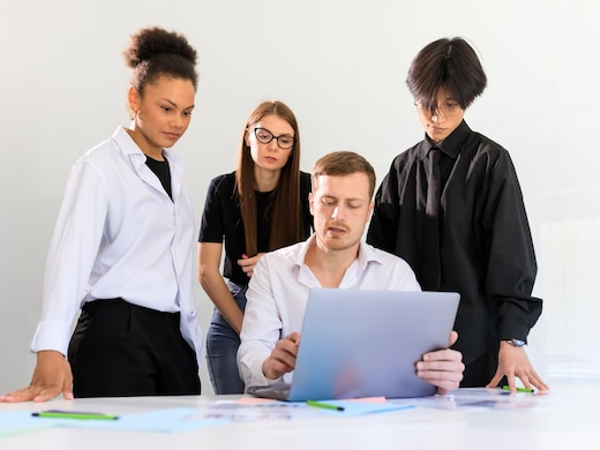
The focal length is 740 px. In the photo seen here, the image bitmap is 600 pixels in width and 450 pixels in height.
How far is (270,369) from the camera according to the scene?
4.98ft

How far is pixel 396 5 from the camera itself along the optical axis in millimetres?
3813

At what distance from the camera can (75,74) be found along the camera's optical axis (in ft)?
13.1

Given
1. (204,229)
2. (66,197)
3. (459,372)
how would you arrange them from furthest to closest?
(204,229)
(66,197)
(459,372)

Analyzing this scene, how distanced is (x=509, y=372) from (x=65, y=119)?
2947 mm

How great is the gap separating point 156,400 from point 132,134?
3.06ft

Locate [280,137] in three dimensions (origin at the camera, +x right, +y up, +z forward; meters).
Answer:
(-0.06, 0.28, 2.37)

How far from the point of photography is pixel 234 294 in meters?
2.48

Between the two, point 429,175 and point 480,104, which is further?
point 480,104

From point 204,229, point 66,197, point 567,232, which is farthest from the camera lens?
point 567,232

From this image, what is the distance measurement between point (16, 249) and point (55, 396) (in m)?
2.60

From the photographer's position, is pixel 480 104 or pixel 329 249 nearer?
pixel 329 249

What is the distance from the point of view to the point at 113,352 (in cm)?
183

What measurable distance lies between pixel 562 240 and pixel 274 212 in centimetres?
177

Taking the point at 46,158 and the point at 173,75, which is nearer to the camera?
the point at 173,75

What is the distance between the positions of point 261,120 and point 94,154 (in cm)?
65

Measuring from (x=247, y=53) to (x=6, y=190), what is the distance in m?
1.46

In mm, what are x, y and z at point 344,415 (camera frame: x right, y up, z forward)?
(65, -279, 1076)

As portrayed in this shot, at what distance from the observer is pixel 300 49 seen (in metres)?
3.85

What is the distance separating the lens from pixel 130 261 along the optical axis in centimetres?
190

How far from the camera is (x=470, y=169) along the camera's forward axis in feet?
6.77

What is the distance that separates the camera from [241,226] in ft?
8.03

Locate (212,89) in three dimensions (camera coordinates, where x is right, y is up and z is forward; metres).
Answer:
(-0.45, 0.71, 3.85)
